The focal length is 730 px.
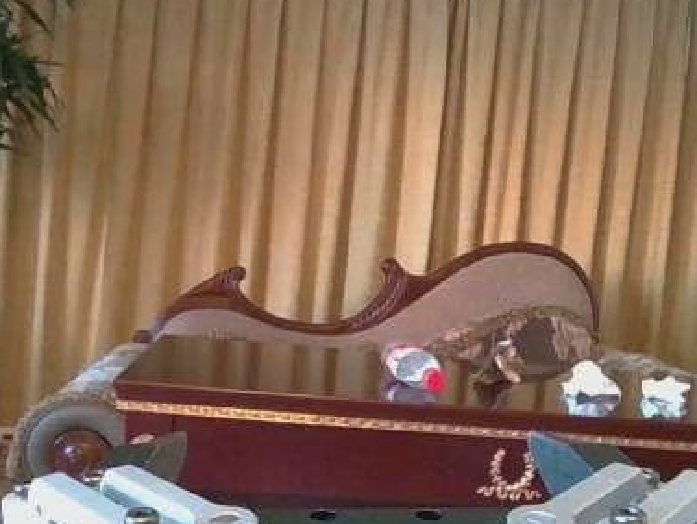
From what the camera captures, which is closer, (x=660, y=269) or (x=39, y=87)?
(x=39, y=87)

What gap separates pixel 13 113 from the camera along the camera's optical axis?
9.861ft

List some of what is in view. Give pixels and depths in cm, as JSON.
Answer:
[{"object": "bottle", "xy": [415, 367], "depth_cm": 116.6}]

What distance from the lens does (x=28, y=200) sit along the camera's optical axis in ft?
10.011

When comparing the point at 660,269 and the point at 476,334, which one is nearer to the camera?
the point at 476,334

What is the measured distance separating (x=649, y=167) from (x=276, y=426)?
2.879 meters

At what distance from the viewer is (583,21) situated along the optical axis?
10.981 ft

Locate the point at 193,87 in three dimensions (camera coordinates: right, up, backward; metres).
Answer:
(-0.671, 0.749, -3.118)

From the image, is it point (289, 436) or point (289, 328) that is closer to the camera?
point (289, 436)

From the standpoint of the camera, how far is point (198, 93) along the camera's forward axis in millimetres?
3122

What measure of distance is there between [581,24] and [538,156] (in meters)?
0.624

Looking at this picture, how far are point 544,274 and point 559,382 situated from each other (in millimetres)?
1474

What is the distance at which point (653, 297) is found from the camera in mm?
3407

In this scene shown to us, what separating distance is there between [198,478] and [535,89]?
274.7 cm

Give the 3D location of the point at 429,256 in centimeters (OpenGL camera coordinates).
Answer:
(35.8, 2.5, -325.4)

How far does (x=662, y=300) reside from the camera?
342.6 cm

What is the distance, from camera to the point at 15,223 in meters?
3.048

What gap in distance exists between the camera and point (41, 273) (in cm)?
304.7
